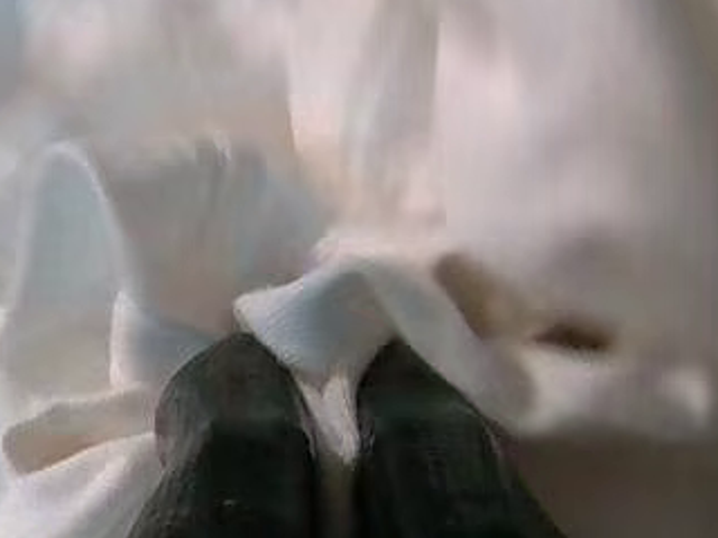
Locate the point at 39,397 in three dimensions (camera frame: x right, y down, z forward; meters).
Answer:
(-0.038, 0.015, 0.105)

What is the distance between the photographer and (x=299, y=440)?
0.250ft

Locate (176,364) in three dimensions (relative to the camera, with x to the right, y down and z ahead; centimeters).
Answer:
(-2.0, 1.0, 9.6)

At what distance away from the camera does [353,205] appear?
9.9 centimetres

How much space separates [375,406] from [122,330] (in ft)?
0.108

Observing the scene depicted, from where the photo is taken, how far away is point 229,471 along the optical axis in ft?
0.228

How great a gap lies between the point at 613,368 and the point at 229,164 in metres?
0.045

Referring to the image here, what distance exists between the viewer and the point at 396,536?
6.5 cm

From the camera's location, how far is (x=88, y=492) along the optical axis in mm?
86

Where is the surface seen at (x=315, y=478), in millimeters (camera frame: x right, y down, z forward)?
(-4, 17, 74)

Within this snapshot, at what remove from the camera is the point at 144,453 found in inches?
3.41

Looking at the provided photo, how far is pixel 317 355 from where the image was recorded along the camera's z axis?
3.10 inches

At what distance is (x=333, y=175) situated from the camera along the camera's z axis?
0.333 ft

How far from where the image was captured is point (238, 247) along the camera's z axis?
9.8cm
